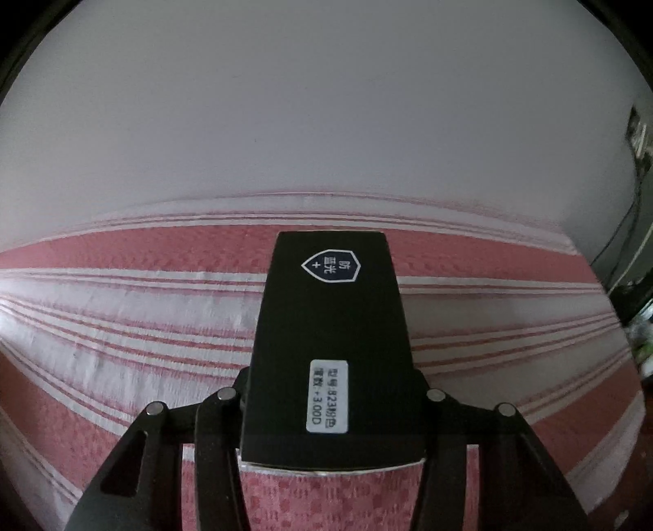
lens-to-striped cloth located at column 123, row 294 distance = 12.7 cm.
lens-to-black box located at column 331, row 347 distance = 8.5 cm.
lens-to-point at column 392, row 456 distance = 5.9 cm.
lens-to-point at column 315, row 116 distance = 14.9 cm.
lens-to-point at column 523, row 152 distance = 16.2 cm.
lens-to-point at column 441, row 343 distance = 12.5 cm.
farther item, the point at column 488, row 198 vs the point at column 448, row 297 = The point at column 488, row 198.
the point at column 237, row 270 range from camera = 14.8 cm.
